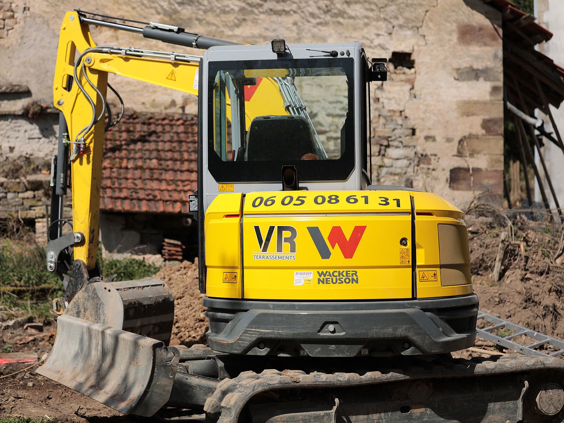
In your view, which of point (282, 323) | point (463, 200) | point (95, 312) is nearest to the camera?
point (282, 323)

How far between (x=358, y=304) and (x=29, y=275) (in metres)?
7.25

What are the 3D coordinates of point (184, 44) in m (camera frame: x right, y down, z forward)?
(-0.93, -1.59, 5.57)

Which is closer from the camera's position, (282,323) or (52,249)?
(282,323)

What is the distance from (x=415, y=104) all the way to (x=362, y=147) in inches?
304

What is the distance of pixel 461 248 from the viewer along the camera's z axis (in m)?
4.19

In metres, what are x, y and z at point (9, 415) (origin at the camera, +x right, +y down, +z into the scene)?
(-2.35, 1.76, 5.04)

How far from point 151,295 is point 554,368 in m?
3.72

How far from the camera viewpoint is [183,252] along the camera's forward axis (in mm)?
10626

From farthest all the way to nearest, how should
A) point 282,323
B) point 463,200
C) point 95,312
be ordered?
point 463,200
point 95,312
point 282,323

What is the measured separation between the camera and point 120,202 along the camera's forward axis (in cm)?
1022

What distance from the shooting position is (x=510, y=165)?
21.1 m

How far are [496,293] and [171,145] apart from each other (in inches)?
250

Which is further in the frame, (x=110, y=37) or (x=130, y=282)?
(x=110, y=37)

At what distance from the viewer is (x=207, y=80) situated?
4410mm

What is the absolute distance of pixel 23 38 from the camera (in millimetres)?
11957

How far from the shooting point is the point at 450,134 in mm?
11481

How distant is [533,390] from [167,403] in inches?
113

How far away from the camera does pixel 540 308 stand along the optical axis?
24.0ft

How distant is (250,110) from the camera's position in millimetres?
4502

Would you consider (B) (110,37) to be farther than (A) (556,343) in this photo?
Yes

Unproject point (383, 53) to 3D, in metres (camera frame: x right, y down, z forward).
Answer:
(2.03, -3.16, 11.72)

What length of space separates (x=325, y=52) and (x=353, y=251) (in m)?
1.51
